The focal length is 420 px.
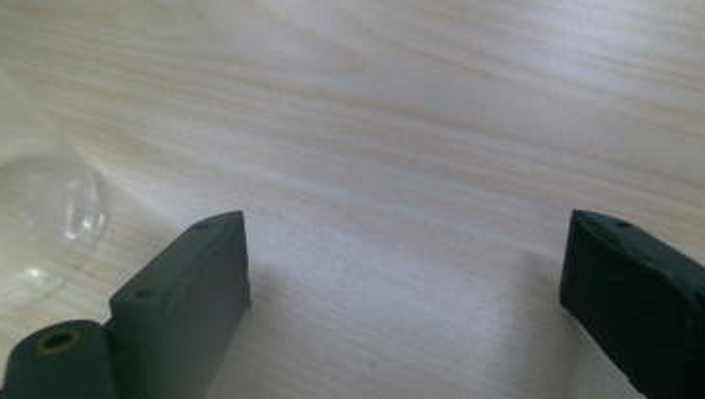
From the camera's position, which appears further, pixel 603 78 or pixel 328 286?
pixel 603 78

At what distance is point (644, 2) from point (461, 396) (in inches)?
6.54

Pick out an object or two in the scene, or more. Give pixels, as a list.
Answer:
- clear glass (22, 197)

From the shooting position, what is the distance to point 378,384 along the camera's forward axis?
10.6 centimetres

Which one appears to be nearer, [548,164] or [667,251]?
[667,251]

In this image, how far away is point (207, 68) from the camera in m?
0.16

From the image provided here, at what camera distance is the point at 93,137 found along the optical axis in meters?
0.14

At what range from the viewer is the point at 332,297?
11.7cm

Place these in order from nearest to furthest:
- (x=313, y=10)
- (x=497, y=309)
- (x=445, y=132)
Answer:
(x=497, y=309)
(x=445, y=132)
(x=313, y=10)

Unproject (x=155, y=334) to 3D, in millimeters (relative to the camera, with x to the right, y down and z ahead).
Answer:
(-29, 20, 62)

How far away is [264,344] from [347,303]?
0.080 feet

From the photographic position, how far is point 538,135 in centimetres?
13.7

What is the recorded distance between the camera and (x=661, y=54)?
15.1 centimetres

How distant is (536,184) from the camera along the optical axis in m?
0.13

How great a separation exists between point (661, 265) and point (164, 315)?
79mm

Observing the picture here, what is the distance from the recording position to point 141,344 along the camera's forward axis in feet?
0.20

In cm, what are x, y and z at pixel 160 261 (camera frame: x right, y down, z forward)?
(-3.3, 1.1, 7.3)

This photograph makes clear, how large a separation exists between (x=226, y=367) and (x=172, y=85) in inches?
3.93
